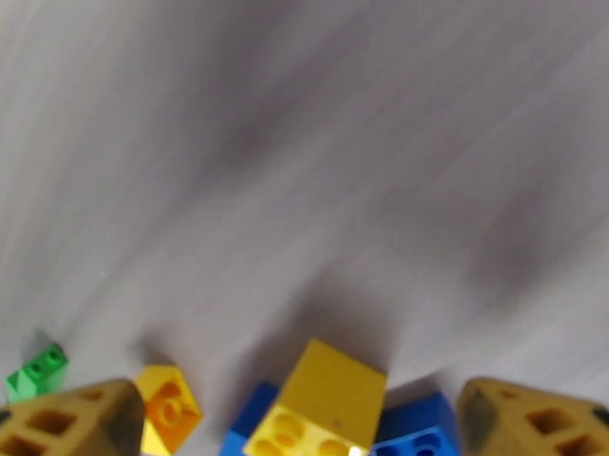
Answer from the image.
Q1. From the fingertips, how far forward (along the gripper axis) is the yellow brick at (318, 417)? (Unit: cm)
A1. 0.8 centimeters from the fingertips.

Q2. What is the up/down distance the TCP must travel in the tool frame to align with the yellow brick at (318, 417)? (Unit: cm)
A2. Target offset 1.7 centimeters down.

